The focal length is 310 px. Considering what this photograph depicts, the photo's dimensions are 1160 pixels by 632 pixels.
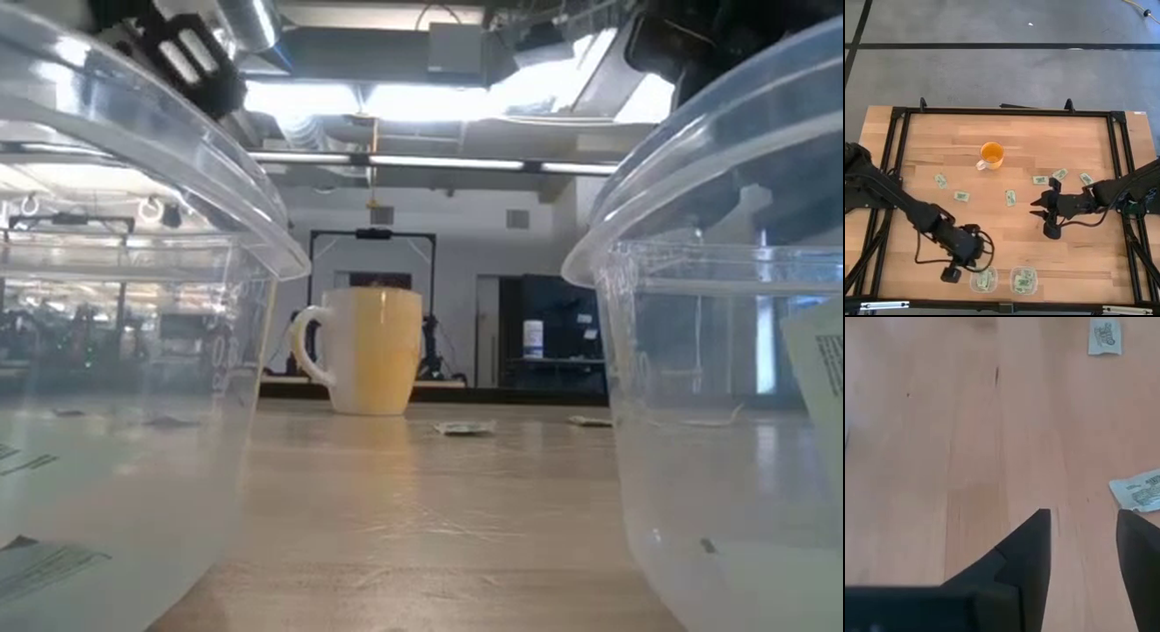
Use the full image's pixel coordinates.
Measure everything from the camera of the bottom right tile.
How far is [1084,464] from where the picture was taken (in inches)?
9.44

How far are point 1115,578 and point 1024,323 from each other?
29.5cm

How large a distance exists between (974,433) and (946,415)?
0.037 m

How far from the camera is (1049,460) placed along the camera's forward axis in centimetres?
24.8

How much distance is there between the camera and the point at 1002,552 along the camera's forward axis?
0.075 metres

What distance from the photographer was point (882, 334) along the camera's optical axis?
39.2 centimetres

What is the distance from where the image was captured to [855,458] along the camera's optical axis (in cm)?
28.8

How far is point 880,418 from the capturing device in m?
0.311

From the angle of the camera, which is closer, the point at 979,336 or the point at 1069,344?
the point at 1069,344

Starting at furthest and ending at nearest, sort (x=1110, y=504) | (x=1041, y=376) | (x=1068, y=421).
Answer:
(x=1041, y=376), (x=1068, y=421), (x=1110, y=504)

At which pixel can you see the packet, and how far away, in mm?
(1154, 489), 215 mm

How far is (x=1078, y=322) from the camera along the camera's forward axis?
341 millimetres

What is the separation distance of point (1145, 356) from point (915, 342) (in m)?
0.252

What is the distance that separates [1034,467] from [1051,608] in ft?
0.348

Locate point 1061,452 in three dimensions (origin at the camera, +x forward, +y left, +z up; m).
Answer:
(0.250, -0.048, 0.018)

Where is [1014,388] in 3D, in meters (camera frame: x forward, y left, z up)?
(0.301, -0.013, 0.082)

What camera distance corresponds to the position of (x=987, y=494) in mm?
242
